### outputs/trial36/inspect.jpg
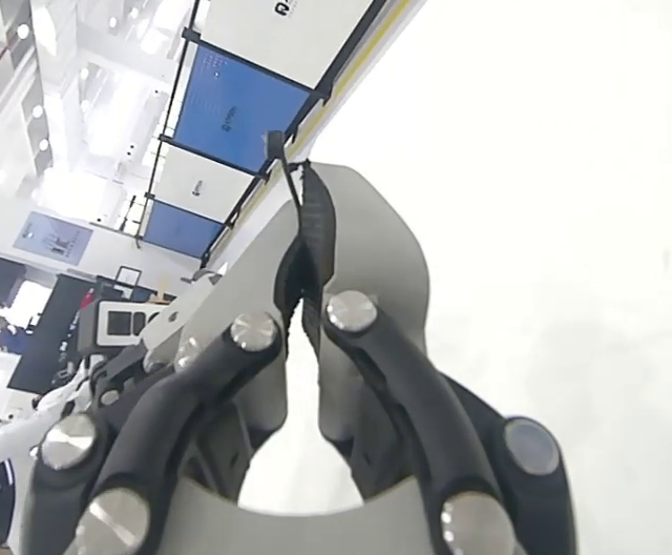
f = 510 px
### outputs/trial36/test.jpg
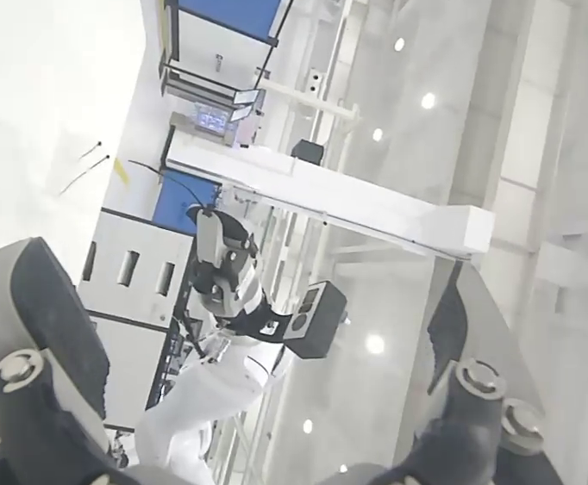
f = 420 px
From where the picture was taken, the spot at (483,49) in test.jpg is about 365 cm away.
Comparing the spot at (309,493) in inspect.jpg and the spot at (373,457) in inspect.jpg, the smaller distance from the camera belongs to the spot at (373,457) in inspect.jpg.
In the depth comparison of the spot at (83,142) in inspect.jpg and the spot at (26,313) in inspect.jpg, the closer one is the spot at (26,313) in inspect.jpg.
